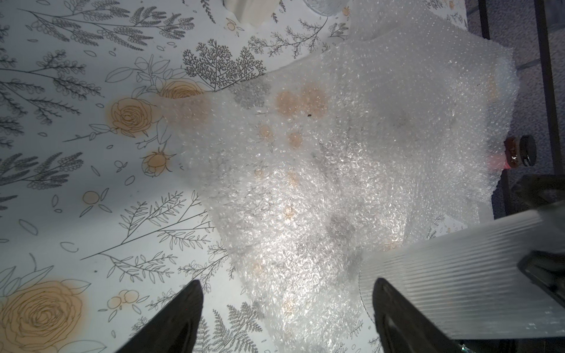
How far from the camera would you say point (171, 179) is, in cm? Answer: 17.2
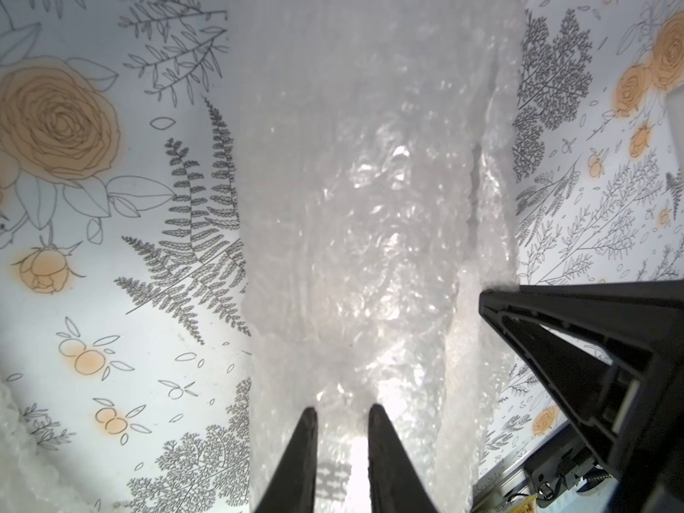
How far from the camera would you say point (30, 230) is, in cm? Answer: 11.5
